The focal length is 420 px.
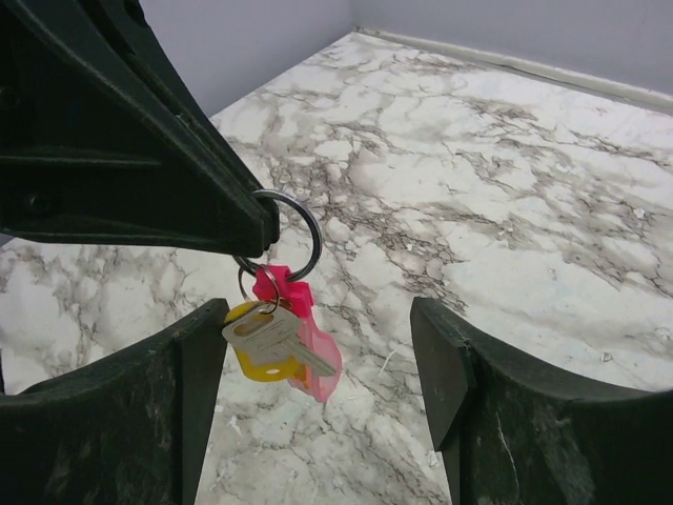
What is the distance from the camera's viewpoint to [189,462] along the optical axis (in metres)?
0.105

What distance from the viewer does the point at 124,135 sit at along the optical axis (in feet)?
0.362

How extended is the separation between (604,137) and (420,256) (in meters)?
0.244

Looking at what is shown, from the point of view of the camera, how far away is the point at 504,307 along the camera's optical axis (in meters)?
0.340

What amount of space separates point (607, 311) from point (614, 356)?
0.037m

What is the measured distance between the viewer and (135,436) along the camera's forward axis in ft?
0.251

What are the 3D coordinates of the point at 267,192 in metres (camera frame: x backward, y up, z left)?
(-0.122, 0.018, 0.021)

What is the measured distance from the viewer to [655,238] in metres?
0.346

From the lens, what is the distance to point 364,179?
489 millimetres

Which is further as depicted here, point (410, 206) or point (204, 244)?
point (410, 206)

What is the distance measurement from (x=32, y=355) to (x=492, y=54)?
2.307 feet

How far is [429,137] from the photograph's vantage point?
1.669 feet

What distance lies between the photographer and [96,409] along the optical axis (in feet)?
0.211

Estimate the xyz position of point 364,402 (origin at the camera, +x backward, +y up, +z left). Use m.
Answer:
(-0.319, -0.114, -0.020)

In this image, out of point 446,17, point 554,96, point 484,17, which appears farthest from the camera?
point 446,17

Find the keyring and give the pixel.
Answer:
(312, 225)

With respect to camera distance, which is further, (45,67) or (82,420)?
(45,67)

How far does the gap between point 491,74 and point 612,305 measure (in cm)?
37.9
